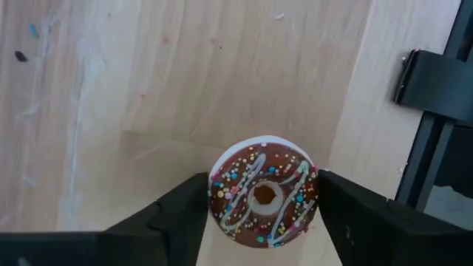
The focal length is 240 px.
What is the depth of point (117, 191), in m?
0.12
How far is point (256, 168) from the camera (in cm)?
9.1
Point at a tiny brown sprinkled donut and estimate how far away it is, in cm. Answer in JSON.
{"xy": [264, 201], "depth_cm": 9.6}
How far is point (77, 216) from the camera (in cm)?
12.2
